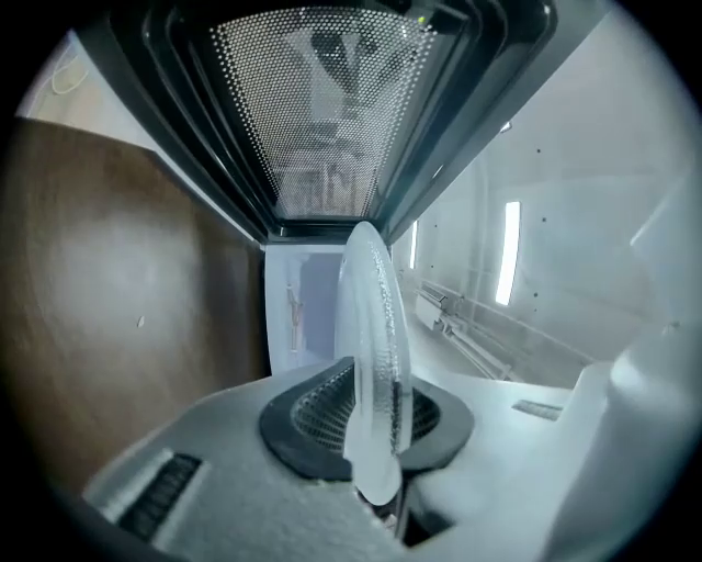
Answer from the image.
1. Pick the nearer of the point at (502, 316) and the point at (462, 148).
point at (462, 148)
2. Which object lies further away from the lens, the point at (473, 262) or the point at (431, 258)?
point at (431, 258)
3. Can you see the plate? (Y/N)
Y
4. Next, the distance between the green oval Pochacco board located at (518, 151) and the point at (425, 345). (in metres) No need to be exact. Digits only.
not in the image
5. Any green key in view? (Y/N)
N
